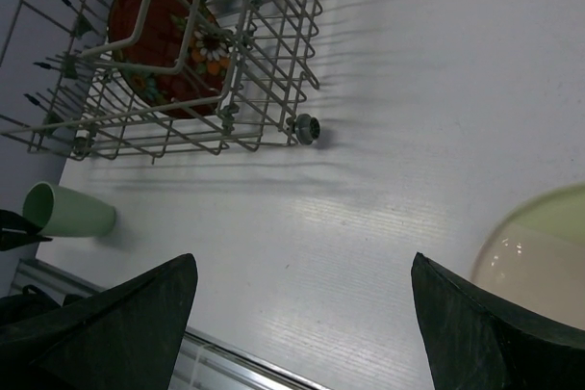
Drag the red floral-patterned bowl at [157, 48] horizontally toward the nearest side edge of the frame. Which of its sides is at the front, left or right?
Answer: left
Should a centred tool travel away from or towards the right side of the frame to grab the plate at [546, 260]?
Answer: towards
